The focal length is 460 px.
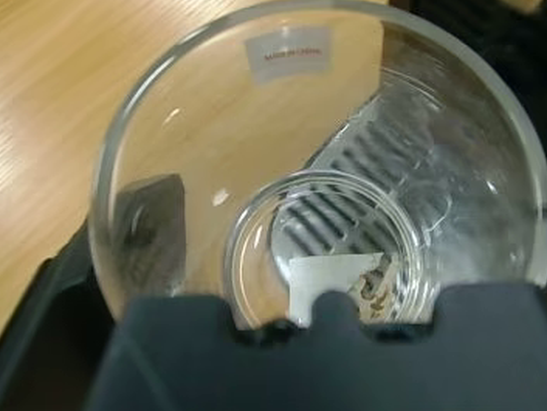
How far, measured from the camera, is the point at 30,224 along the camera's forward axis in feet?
0.672

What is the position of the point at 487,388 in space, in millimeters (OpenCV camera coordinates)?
(21, 18, 45)

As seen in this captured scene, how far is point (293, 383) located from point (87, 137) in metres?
0.192

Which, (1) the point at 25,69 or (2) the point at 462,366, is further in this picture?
(1) the point at 25,69

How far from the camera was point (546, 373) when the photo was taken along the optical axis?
0.147 feet

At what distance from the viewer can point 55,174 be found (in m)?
0.211

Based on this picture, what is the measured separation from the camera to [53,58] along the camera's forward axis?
231 millimetres

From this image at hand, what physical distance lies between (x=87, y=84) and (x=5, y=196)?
0.200 feet

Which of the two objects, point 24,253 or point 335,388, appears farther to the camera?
point 24,253

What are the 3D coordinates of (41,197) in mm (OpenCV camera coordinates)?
(-99, -3, 208)

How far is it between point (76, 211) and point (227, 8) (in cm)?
11.7

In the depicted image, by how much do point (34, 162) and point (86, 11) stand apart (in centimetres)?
8.1

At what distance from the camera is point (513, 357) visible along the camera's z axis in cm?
4.7

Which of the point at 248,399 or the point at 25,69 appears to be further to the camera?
the point at 25,69

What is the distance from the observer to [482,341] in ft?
0.159

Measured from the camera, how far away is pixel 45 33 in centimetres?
23.6

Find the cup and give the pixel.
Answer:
[318, 61]

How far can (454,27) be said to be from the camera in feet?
0.355
